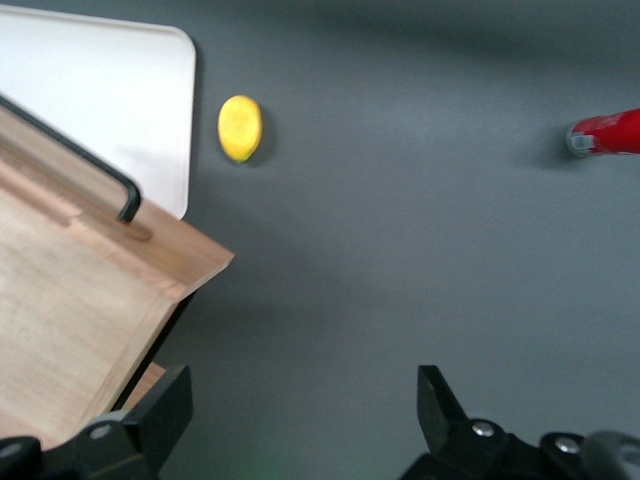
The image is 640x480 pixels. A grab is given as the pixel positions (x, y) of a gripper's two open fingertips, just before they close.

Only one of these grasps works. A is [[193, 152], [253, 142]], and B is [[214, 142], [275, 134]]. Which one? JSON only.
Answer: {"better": "B", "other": "finger_hits_object"}

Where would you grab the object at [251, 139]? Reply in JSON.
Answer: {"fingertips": [[216, 130], [270, 132]]}

